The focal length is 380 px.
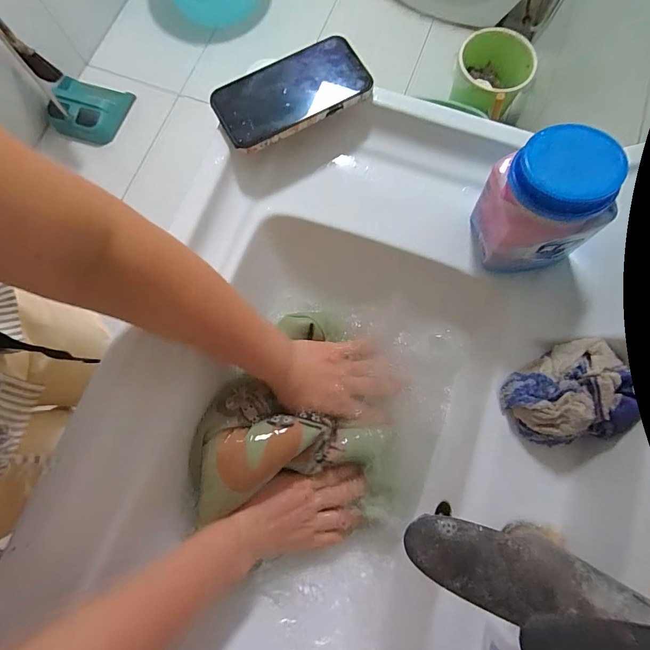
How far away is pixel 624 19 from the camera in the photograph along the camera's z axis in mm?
1132

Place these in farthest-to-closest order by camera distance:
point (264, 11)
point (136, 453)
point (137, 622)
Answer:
point (264, 11) > point (136, 453) > point (137, 622)

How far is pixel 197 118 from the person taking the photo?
5.077 feet

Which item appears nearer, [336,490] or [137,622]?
[137,622]

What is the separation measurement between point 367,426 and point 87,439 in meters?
0.278

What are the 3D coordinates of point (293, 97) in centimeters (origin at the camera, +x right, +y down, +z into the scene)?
(-3.3, -24.2, 40.3)

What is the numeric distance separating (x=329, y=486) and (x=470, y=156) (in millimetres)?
395

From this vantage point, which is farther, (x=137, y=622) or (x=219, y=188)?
(x=219, y=188)

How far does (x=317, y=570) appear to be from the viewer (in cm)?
44.2

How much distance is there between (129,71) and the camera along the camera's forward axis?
1.524 metres

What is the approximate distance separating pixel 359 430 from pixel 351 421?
0.53 inches

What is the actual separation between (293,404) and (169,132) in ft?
5.075

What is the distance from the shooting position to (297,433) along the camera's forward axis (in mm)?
396

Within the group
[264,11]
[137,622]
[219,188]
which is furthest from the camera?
[264,11]

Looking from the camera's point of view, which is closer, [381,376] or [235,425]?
[235,425]

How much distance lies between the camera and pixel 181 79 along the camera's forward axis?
149.9 centimetres

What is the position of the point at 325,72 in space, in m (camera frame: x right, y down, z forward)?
(0.000, -0.271, 0.408)

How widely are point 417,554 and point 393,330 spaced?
26.9 centimetres

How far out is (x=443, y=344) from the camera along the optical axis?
0.450m

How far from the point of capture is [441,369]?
0.452 m

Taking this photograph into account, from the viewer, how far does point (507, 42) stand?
46.43 inches

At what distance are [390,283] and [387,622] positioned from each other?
36.6 centimetres

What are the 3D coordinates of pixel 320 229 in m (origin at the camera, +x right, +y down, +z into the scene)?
(-0.005, -0.106, 0.424)
